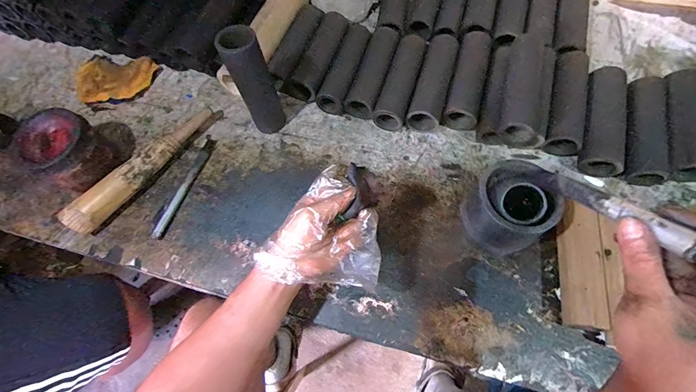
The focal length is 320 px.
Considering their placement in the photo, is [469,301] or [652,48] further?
[652,48]

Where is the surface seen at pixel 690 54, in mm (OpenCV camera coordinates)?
(615, -255, 580)

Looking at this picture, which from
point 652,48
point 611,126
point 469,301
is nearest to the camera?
point 469,301

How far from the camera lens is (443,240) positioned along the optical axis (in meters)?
0.495

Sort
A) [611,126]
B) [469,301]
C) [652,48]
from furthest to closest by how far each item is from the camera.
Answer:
1. [652,48]
2. [611,126]
3. [469,301]

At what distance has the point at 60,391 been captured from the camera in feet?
1.688

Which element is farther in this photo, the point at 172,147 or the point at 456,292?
the point at 172,147

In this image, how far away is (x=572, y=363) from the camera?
0.420 metres

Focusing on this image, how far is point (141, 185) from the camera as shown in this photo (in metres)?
0.524

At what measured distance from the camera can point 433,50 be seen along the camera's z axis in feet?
1.946

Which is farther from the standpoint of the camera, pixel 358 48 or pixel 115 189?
pixel 358 48

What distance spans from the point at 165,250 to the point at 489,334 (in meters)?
0.489

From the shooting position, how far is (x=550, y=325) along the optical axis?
44.0cm

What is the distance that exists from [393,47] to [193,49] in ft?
1.288

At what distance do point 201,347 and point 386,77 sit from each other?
495 mm

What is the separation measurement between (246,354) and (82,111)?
0.560 m

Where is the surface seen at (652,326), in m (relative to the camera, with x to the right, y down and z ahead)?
(0.212, 0.091, 0.225)

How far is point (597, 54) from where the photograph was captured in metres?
0.603

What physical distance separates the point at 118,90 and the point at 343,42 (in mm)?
442

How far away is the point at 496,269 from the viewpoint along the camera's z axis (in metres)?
0.476

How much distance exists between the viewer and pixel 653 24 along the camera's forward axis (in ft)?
2.005

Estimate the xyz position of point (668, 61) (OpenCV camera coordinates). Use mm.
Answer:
(576, -242, 581)

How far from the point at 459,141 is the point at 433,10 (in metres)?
0.283
